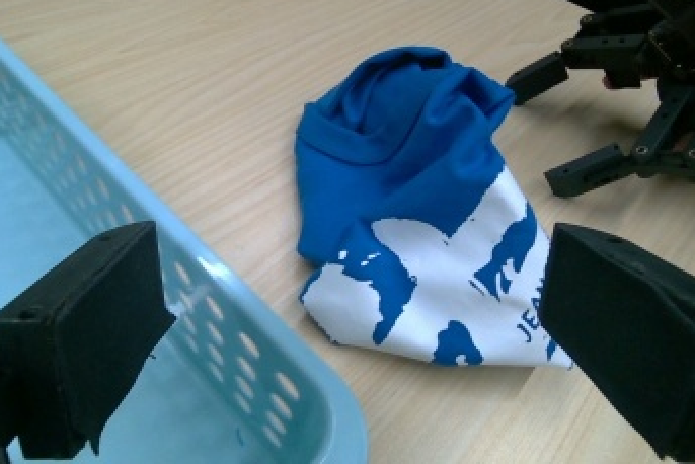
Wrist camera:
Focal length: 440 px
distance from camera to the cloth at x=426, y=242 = 188 millimeters
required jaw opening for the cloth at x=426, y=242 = 101 millimeters
